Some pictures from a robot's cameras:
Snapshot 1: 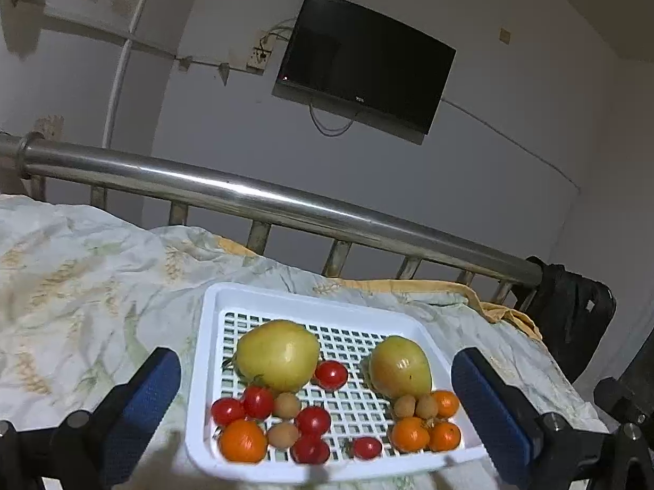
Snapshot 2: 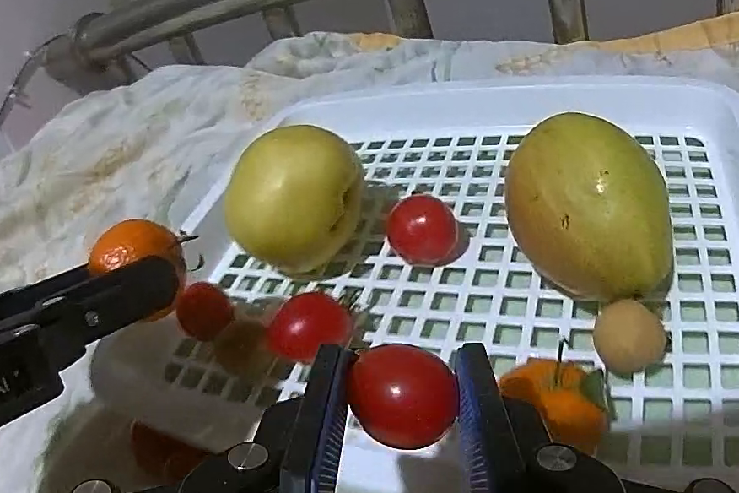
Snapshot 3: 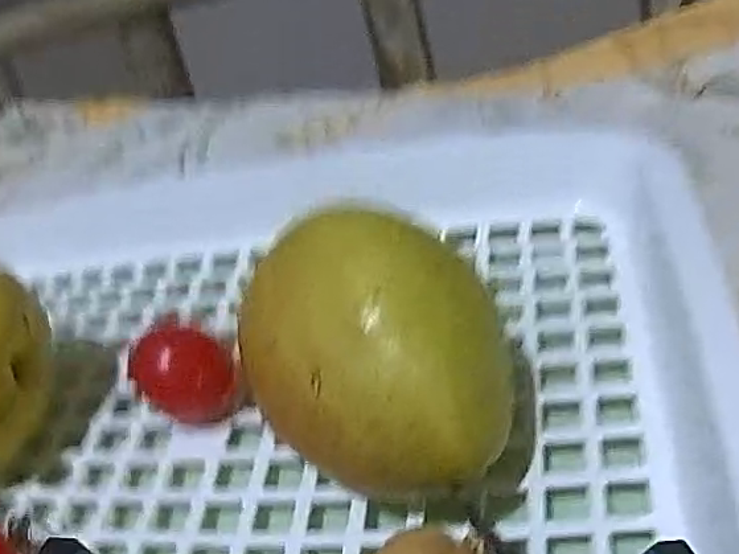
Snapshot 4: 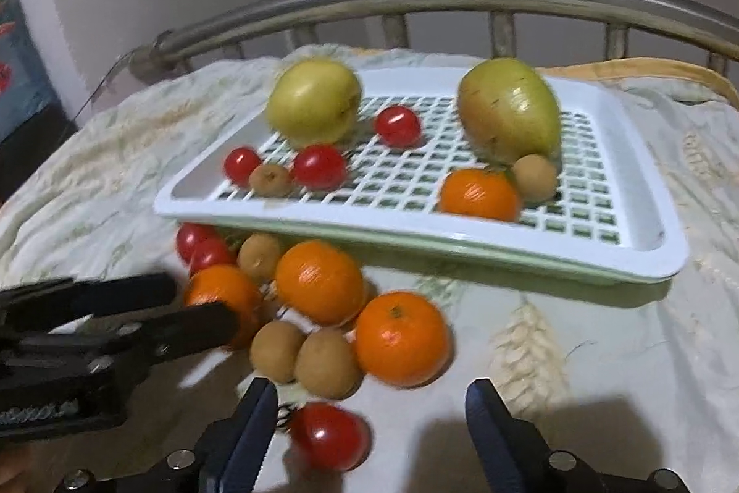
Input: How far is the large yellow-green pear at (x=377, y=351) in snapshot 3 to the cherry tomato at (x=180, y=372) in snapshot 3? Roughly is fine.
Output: approx. 8 centimetres
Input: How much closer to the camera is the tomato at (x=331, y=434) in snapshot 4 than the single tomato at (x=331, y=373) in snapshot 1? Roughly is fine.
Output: 21 centimetres
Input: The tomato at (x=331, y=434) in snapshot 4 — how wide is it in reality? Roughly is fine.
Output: approx. 3 centimetres
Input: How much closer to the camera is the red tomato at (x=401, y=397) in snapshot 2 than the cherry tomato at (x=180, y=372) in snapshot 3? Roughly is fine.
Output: 13 centimetres
